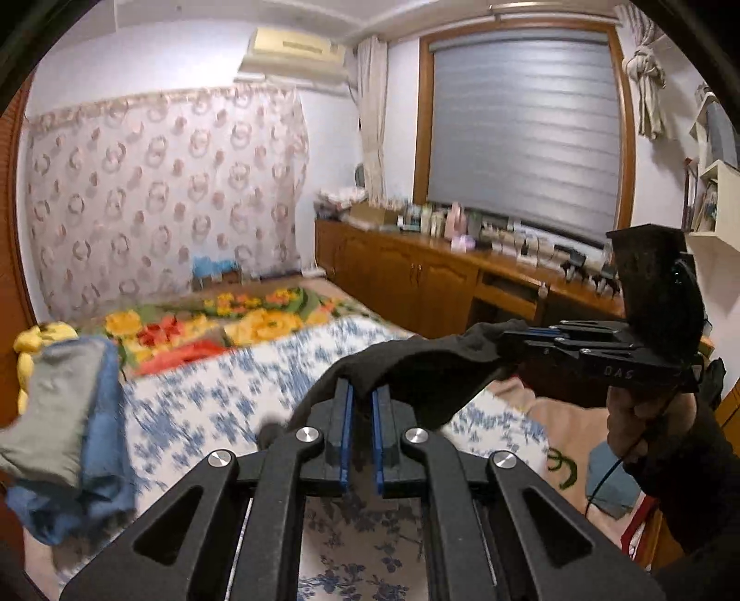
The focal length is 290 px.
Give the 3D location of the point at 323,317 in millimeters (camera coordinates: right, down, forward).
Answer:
(-156, 19, 1145)

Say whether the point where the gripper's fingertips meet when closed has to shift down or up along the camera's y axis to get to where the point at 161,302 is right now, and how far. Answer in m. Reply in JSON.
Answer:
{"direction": "up", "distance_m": 0.082}

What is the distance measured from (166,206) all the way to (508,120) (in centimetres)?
220.8

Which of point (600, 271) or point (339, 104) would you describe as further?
point (339, 104)

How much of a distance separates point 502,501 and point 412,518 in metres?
0.243

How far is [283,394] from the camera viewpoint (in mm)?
387

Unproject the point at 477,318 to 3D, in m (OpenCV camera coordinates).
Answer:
(0.612, 0.030, 1.436)

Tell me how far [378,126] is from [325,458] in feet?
7.471

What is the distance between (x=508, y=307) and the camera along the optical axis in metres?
1.217

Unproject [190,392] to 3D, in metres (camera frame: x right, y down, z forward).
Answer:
(-0.255, 0.119, 0.358)

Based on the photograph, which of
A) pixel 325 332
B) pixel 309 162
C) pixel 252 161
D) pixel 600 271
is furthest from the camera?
pixel 309 162

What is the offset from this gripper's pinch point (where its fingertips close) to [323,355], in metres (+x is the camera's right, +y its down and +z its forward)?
(-0.066, 0.038, 0.350)

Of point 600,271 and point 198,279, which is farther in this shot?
point 198,279

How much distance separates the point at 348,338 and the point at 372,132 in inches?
76.68

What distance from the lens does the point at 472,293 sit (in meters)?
1.358

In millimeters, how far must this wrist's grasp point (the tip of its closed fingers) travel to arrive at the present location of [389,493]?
67

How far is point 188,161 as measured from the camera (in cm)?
142.9

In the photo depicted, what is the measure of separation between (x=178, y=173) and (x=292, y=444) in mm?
2020

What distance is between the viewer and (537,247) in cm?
134.6

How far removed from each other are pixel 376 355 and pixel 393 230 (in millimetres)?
1772

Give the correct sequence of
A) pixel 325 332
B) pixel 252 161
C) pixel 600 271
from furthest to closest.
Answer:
pixel 252 161, pixel 600 271, pixel 325 332

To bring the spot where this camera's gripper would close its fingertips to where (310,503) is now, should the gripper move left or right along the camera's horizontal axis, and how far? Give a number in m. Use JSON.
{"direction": "left", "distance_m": 0.053}

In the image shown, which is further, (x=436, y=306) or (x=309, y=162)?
(x=309, y=162)

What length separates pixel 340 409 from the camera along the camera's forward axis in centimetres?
9.2

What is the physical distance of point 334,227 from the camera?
2045 millimetres

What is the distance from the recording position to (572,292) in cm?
96.9

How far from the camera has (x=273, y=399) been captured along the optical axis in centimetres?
37.4
